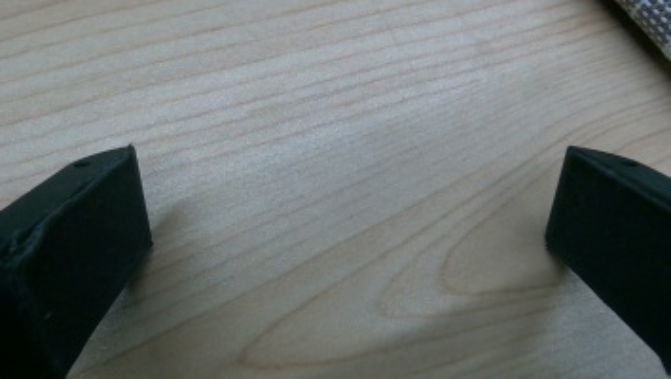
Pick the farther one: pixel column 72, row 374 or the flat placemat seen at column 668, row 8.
flat placemat seen at column 668, row 8

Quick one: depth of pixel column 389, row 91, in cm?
10.9

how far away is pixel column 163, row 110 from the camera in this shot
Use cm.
10.4

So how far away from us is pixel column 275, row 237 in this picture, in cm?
9.5

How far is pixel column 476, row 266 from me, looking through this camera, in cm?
9.5

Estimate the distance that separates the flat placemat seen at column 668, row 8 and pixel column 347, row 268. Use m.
0.105

